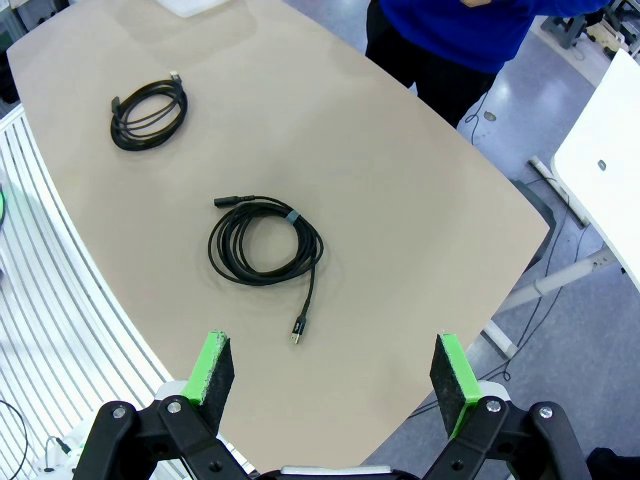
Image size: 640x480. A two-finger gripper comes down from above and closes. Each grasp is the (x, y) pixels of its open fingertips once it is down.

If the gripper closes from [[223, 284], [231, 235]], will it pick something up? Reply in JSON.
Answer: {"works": false, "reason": "finger_hits_object"}

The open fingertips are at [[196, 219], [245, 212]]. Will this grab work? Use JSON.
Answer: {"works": false, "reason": "finger_hits_object"}

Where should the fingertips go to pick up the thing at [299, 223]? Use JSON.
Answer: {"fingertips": [[200, 246], [252, 243]]}

